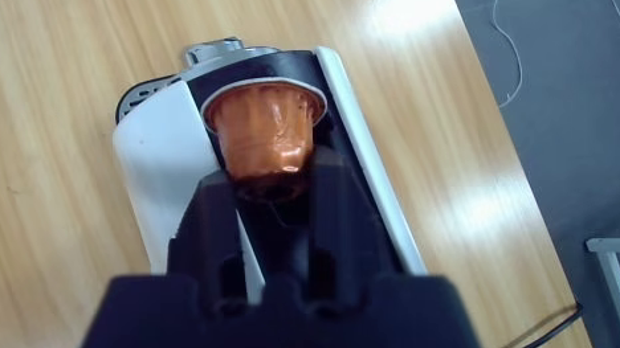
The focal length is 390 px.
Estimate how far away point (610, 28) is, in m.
1.832
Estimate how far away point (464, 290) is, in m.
0.413
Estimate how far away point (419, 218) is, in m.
0.410
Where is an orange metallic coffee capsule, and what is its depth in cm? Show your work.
Pixel: (264, 119)
Opposite edges: (242, 189), (272, 78)
Span in pixels = sqrt((272 - 242)**2 + (189 - 78)**2) = 115 px
Physical span ~ 3.4 cm
Distance from the camera = focal length * physical span / span in pixels = 390 * 3.4 / 115 = 11.5 cm
